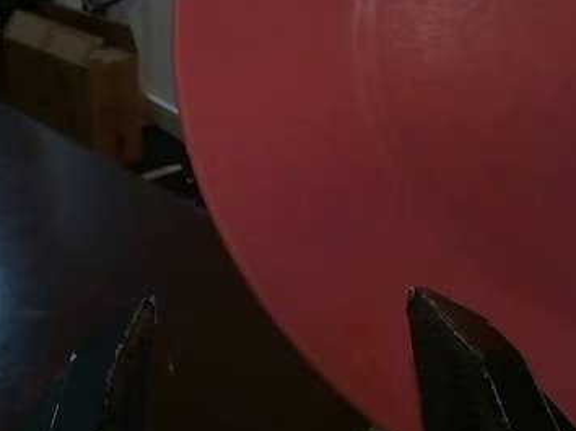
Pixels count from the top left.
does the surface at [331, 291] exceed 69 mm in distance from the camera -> Yes.
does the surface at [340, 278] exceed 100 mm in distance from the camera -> Yes.
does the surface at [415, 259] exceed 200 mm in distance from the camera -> No.
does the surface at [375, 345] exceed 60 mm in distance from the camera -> Yes.
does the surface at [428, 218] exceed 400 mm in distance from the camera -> No.
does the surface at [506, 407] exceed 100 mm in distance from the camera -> No.
